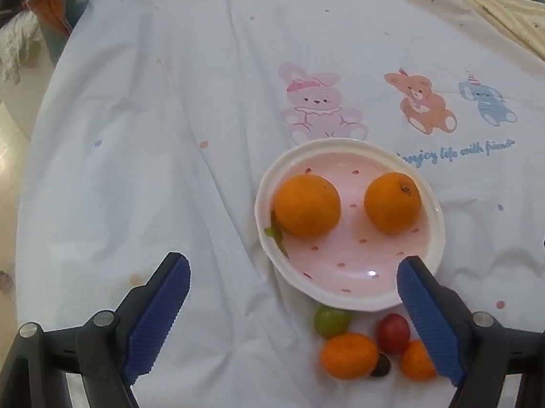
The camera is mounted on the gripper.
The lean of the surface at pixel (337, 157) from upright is 54 degrees.
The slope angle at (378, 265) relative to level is 12 degrees.
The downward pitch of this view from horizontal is 61 degrees.
